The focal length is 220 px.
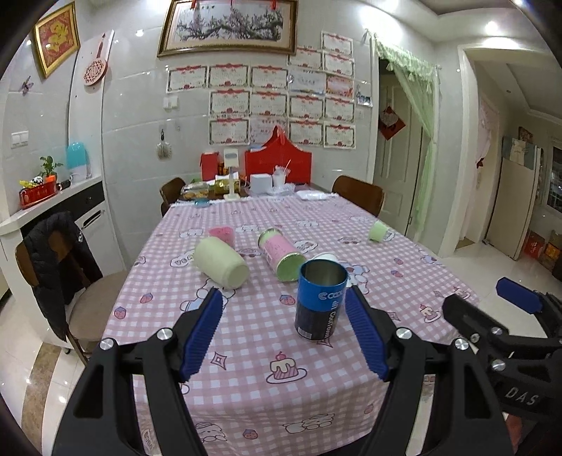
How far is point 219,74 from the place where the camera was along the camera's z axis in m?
1.106

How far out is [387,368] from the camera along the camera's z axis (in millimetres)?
60

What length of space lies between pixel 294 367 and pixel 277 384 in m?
0.037

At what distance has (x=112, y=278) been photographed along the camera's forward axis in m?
0.958

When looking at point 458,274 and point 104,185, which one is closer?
point 104,185

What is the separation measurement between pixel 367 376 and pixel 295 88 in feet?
5.286

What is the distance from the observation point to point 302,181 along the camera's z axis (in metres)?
1.362

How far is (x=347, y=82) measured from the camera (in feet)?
4.360

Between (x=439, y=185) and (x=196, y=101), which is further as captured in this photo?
(x=439, y=185)

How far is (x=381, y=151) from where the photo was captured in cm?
229.4

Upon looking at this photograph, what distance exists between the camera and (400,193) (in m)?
2.270

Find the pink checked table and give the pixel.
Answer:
[246,403]

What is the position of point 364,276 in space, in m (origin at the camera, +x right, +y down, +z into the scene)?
(0.183, 0.094, 0.458)

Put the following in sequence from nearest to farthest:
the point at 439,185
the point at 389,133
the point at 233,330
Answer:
the point at 233,330 → the point at 439,185 → the point at 389,133

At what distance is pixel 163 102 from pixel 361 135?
1511mm

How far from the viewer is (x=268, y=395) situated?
214 mm

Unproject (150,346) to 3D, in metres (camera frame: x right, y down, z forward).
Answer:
(-0.050, 0.042, 0.062)

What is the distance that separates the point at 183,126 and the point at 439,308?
156.3 cm

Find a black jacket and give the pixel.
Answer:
(56,267)

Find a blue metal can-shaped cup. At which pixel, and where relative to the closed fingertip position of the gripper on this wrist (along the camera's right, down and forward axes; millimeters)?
(320,302), offset (48, 50, 132)
